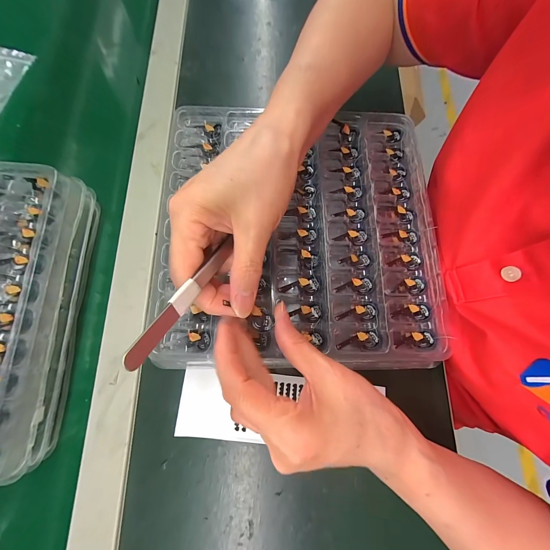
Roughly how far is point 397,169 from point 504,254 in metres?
0.135

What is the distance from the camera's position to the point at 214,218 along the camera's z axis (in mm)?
158

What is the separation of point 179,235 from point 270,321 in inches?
3.29

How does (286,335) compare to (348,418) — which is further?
(286,335)

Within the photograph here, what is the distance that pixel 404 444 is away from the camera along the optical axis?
166 millimetres

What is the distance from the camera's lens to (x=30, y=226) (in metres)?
0.238

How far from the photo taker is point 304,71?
185mm

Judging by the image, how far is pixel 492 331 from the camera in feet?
0.683

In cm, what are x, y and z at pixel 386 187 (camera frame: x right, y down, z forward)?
(11.5, -9.0, 27.4)

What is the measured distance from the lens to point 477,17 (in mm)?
191

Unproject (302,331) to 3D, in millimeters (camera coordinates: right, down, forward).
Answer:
(24, 50, 235)

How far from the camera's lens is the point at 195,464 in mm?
241

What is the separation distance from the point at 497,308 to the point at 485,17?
0.209m

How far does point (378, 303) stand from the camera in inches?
9.53

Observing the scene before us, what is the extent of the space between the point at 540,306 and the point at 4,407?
398mm

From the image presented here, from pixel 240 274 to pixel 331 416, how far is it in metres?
0.097

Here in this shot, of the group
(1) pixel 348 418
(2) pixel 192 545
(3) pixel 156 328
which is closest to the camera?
(3) pixel 156 328

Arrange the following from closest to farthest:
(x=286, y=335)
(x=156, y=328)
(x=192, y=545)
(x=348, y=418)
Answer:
(x=156, y=328)
(x=348, y=418)
(x=286, y=335)
(x=192, y=545)

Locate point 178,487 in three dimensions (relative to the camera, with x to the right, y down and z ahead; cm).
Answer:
(-8.6, 19.0, 23.8)

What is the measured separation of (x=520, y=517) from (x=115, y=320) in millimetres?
370

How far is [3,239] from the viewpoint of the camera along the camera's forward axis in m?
0.229

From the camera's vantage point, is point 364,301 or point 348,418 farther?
point 364,301

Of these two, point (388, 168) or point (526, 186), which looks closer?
point (526, 186)
